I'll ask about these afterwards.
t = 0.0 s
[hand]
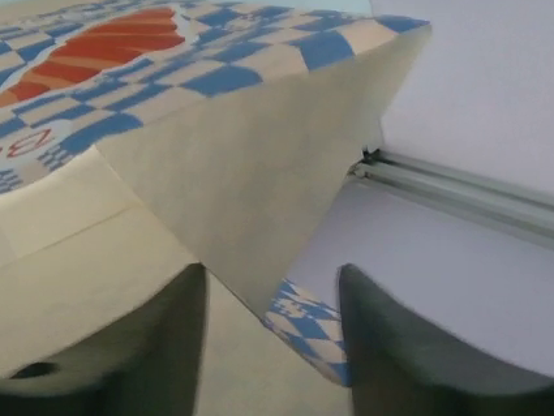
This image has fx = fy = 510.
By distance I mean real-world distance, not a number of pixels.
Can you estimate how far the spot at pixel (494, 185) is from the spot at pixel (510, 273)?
About 3.7 inches.
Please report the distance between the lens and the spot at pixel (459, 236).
About 17.4 inches.
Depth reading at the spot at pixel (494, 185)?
About 17.8 inches.
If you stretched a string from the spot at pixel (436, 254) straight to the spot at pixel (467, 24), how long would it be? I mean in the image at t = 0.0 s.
About 7.3 inches.
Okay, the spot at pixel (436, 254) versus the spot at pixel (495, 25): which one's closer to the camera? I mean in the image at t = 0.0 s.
The spot at pixel (495, 25).
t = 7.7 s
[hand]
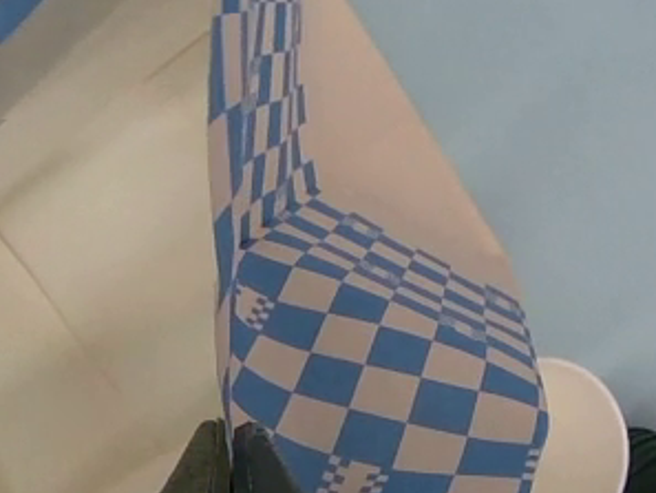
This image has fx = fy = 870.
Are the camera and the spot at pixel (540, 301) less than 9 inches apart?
No.
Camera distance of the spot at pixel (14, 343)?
About 16.6 inches.
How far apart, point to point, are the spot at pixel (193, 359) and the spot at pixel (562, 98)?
About 11.3 inches.
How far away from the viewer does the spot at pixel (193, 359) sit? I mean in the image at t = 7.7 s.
About 17.8 inches.
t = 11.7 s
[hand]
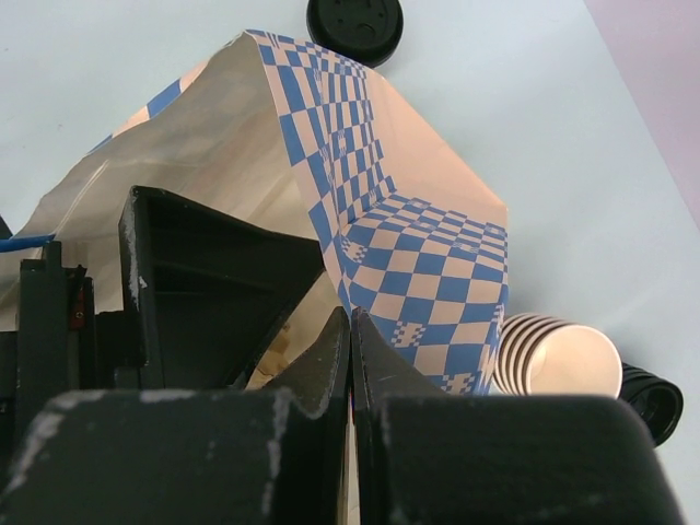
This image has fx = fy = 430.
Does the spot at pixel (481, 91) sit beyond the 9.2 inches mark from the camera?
Yes.
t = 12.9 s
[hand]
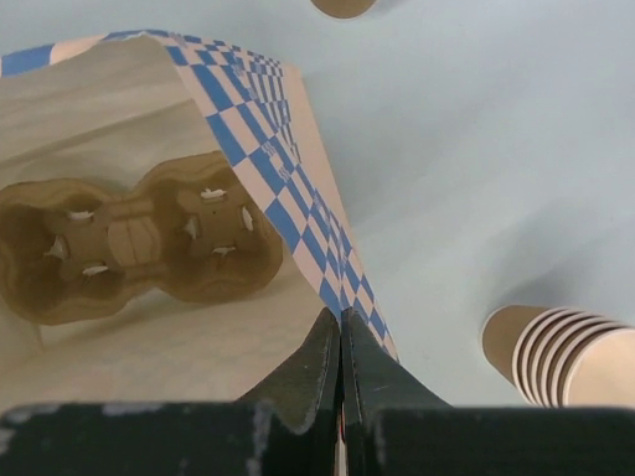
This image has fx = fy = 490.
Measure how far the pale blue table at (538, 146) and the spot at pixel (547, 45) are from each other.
About 3.8 inches.
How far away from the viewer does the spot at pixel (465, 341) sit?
About 17.9 inches.
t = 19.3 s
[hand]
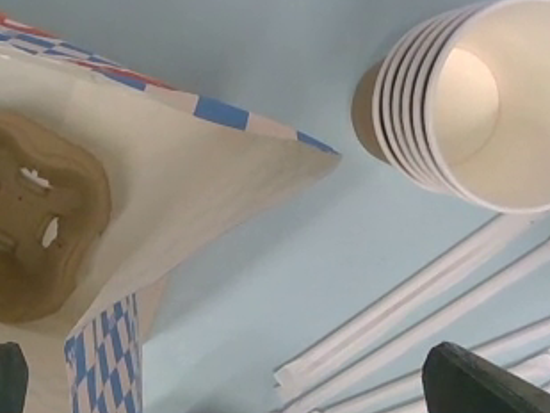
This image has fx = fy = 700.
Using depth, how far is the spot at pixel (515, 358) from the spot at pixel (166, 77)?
About 11.7 inches.
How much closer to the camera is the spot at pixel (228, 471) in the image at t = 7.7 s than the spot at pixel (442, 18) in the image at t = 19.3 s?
8.6 inches.
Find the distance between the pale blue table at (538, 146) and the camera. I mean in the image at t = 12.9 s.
About 18.0 inches.
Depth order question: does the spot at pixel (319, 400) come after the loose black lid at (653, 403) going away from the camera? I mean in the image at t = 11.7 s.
No.
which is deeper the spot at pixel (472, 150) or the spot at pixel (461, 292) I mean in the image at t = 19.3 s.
The spot at pixel (461, 292).
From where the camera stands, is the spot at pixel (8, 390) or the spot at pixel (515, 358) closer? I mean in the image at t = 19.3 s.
The spot at pixel (8, 390).
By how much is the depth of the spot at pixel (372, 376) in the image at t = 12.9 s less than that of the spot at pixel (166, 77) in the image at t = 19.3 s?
13.0 inches.
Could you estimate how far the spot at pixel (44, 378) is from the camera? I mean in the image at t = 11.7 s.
About 4.2 inches.
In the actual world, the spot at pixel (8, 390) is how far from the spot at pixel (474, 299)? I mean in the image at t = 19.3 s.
About 15.2 inches.
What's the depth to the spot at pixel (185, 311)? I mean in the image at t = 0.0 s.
About 4.5 inches.
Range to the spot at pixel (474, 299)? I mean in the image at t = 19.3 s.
About 18.4 inches.
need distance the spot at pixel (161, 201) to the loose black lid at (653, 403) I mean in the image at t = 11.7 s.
About 22.0 inches.
